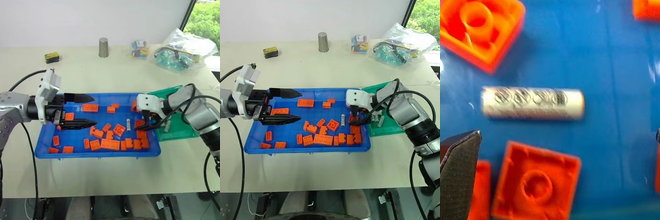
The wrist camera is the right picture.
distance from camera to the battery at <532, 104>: 13 cm
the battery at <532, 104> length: 5 cm
